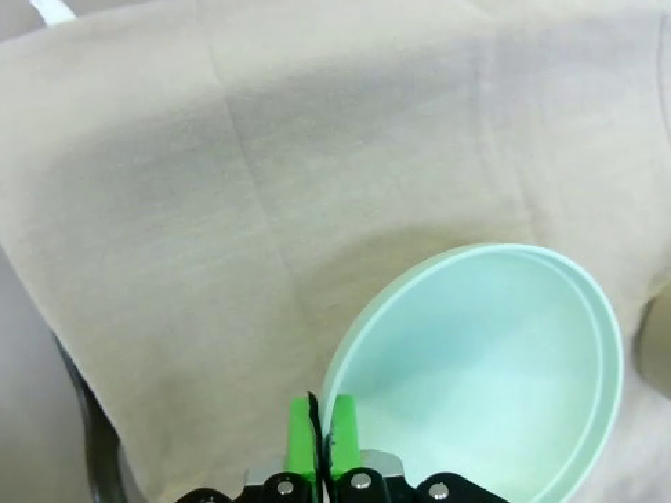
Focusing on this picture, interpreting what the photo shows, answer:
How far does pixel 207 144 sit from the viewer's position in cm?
17.2

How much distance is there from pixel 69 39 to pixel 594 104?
0.235 m

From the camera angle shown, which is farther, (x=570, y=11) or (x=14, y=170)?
(x=570, y=11)

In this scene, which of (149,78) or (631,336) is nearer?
(149,78)

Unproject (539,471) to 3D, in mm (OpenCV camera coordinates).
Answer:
(82, 86, 174)

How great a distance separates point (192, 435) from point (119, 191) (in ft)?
0.314

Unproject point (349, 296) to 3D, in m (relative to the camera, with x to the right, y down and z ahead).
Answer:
(0.006, 0.017, 0.191)

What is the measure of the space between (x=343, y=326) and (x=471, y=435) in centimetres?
6.4

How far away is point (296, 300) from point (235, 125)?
6.8 centimetres

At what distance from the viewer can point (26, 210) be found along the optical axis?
152mm

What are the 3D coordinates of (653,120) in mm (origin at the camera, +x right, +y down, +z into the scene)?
(178, -72, 233)

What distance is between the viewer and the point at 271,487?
9.9 centimetres

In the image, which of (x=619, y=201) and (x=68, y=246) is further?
(x=619, y=201)

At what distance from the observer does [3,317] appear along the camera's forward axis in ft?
0.509

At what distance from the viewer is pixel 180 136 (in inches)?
6.62

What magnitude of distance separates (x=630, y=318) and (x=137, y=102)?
248mm

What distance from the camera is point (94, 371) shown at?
163 mm

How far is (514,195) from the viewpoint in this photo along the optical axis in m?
0.207

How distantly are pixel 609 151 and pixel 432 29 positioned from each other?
10.9 centimetres

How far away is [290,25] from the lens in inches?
7.17

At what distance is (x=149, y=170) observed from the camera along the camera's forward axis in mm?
165
